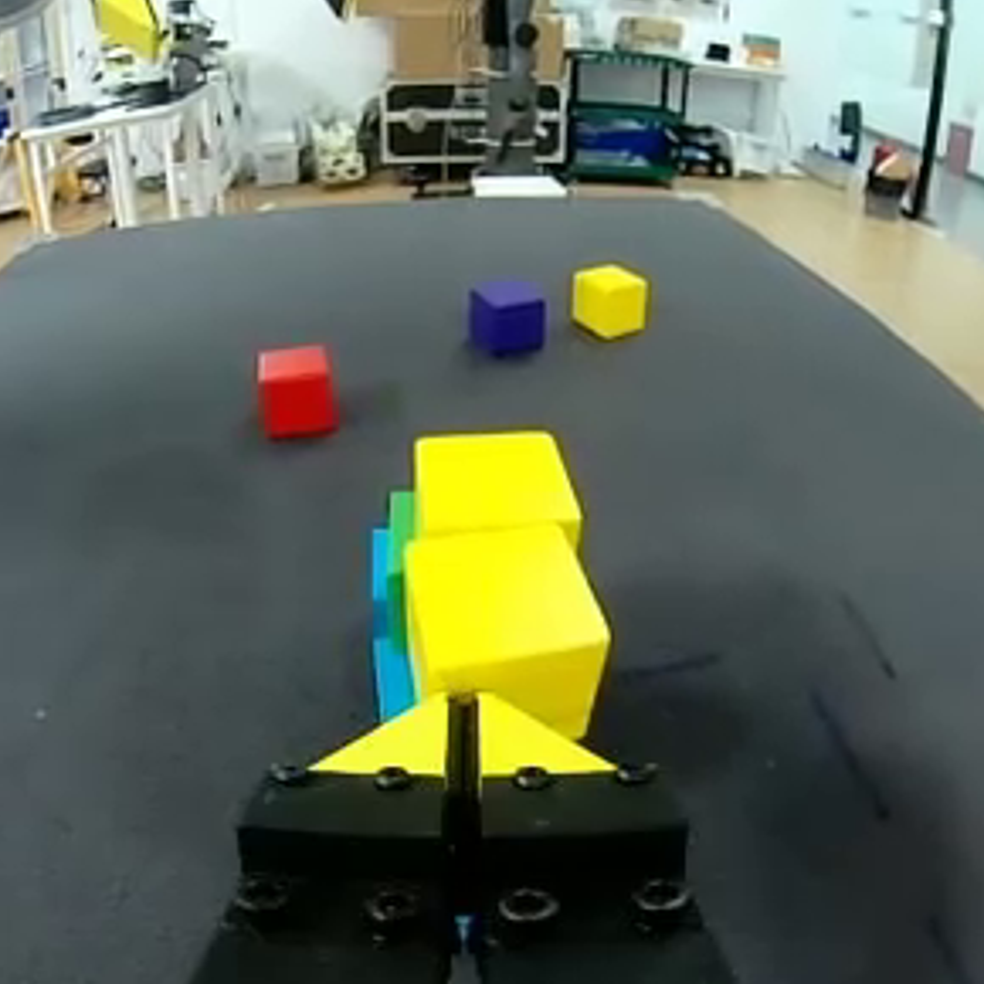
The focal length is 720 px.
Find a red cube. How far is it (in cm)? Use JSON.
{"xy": [300, 371], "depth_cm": 30.3}
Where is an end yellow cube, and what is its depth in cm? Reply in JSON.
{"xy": [493, 480], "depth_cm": 14.3}
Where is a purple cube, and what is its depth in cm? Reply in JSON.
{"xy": [503, 310], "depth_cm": 36.6}
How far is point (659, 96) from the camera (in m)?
4.067
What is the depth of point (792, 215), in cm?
354.2
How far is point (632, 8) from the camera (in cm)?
387.7
